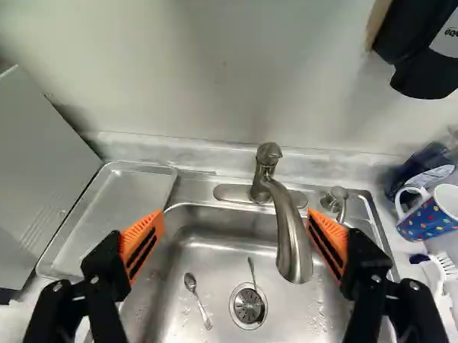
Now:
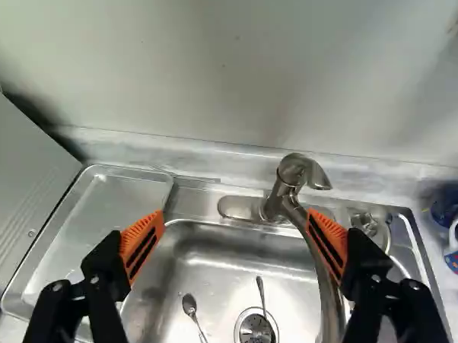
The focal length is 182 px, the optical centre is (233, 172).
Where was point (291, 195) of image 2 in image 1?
[267, 174]
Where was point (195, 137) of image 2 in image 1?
[195, 137]
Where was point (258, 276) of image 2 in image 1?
[249, 256]
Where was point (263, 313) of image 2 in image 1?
[254, 288]
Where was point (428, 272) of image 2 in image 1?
[383, 239]
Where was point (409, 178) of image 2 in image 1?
[363, 165]
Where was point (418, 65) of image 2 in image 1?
[347, 80]
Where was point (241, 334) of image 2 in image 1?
[235, 306]
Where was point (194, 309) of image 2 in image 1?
[194, 284]
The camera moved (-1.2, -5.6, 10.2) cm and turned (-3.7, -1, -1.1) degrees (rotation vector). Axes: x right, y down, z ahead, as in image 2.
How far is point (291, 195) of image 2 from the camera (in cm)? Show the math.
In image 1: (267, 174)
Lens distortion: small
Corrected for the turn = (267, 174) rotated by (3.7, 1, 1.1) degrees = (270, 163)
Disparity in y = 163 - 195 = -32 px
Pixels from centre = 163 - 172 = -9 px
Depth = (focal length * move down - pixels from centre * move ahead) / disparity = (182 * (-5.6) - (-9) * 10.2) / (-32) = (-1019.2 - (-91.8)) / (-32) = -927.4 / (-32) = 29.0 cm
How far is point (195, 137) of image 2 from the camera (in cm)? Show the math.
In image 1: (195, 137)
Lens distortion: small
Corrected for the turn = (195, 137) rotated by (3.7, 1, 1.1) degrees = (199, 124)
Disparity in y = 124 - 137 = -13 px
Pixels from centre = 124 - 172 = -48 px
Depth = (focal length * move down - pixels from centre * move ahead) / disparity = (182 * (-5.6) - (-48) * 10.2) / (-13) = (-1019.2 - (-489.6)) / (-13) = -529.6 / (-13) = 40.7 cm
